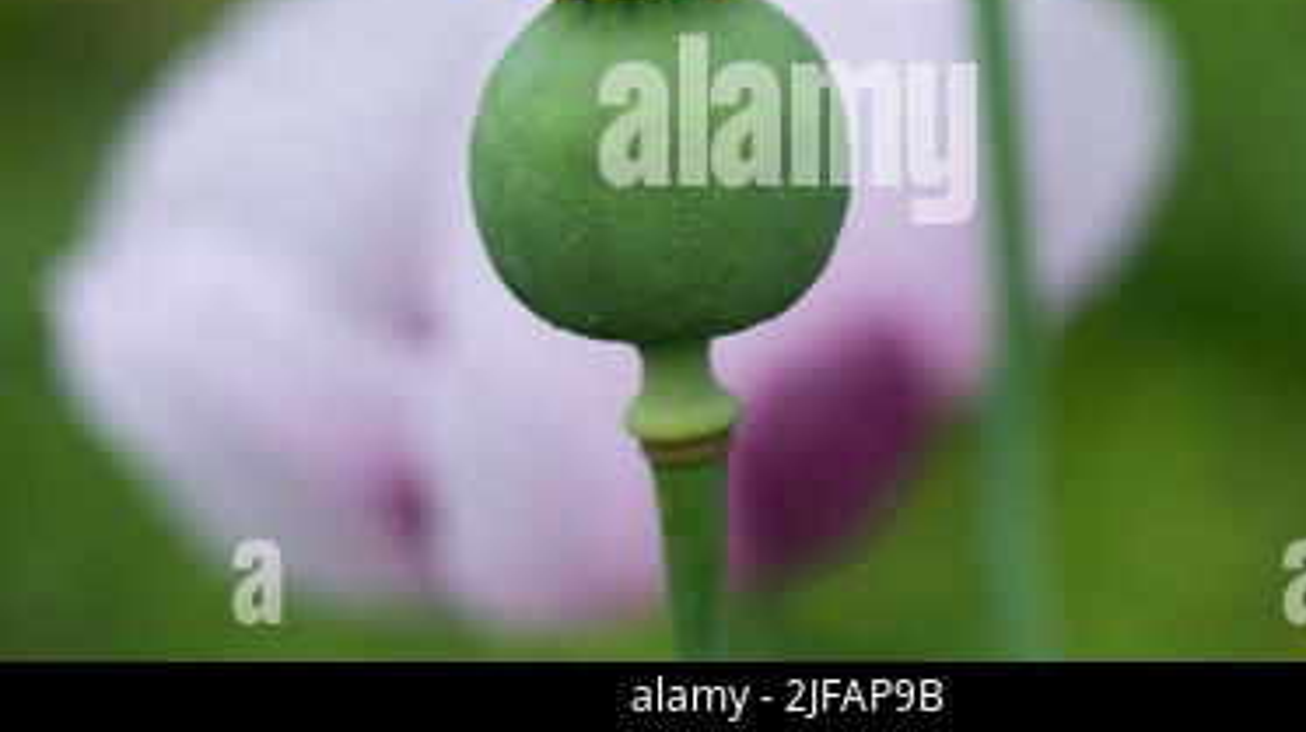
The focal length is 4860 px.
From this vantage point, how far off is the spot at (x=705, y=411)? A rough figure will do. approx. 20 in
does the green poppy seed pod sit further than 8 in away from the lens yes
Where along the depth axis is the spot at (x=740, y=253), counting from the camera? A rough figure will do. approx. 19 in
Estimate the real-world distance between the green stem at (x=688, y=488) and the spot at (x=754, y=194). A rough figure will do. approx. 2 in
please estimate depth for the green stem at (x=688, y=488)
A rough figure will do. approx. 20 in
